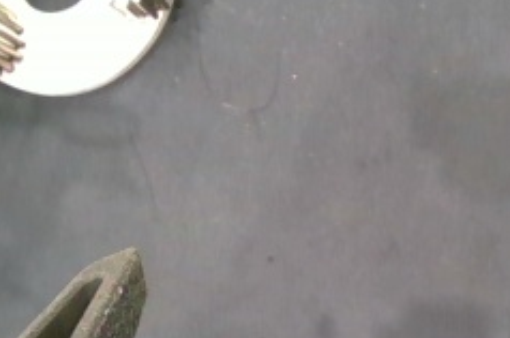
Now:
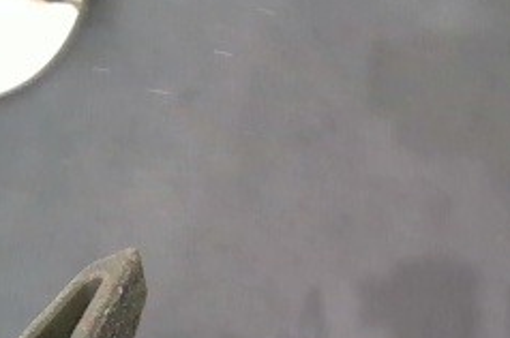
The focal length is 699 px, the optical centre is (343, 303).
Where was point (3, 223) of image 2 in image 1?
[65, 214]
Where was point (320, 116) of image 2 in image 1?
[379, 145]
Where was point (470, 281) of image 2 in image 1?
[506, 317]
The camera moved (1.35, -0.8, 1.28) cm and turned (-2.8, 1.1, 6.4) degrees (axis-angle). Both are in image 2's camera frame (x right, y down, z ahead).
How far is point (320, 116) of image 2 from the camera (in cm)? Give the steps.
In image 1: (379, 145)
Lens distortion: small
Corrected for the turn = (379, 145) rotated by (2.8, -1.1, -6.4) degrees = (346, 107)
Parallax in x = 346 - 320 = 26 px
Pixels from centre = 346 - 343 = 3 px
Depth = (focal length * move right - pixels from centre * move ahead) / parallax = (699 * 1.35 - 3 * 1.28) / 26 = (943.65 - 3.84) / 26 = 939.81 / 26 = 36.1 cm
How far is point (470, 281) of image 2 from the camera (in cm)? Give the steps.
In image 1: (506, 317)
Lens distortion: small
Corrected for the turn = (506, 317) rotated by (2.8, -1.1, -6.4) degrees = (491, 265)
Parallax in x = 491 - 470 = 21 px
Pixels from centre = 491 - 343 = 148 px
Depth = (focal length * move right - pixels from centre * move ahead) / parallax = (699 * 1.35 - 148 * 1.28) / 21 = (943.65 - 189.44) / 21 = 754.21 / 21 = 35.9 cm
